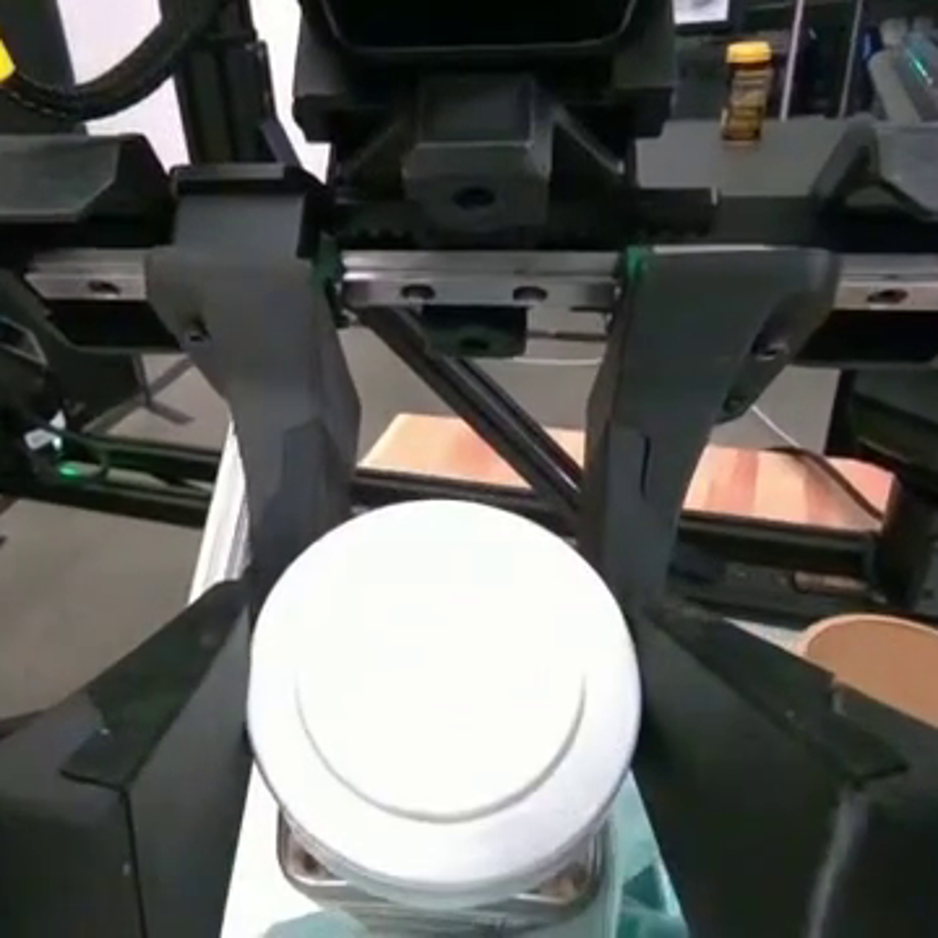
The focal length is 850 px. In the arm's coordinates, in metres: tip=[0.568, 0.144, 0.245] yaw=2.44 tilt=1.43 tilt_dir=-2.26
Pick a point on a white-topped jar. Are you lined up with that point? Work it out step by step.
White-topped jar: pixel (441, 678)
Spot straight below the gripper: (443, 615)
Gap right in the picture ≈ -0.002 m
Gap up in the picture ≈ -0.018 m
Picture right, in the arm's axes = (cos(yaw), sin(yaw)) = (cos(2.44), sin(2.44)) = (-0.764, 0.645)
Picture up, in the arm's axes = (-sin(yaw), cos(yaw)) = (-0.645, -0.764)
Move = gap right × picture right + gap up × picture up = -0.002 × (-0.764, 0.645) + (-0.018) × (-0.645, -0.764) = (0.013, 0.012) m
New position = tip + move = (0.568, 0.144) + (0.013, 0.012) = (0.581, 0.156) m
Distance to move = √(0.013² + 0.012²) = 0.018 m
Lined up (within 0.02 m)? 0.018 < 0.02, so yes
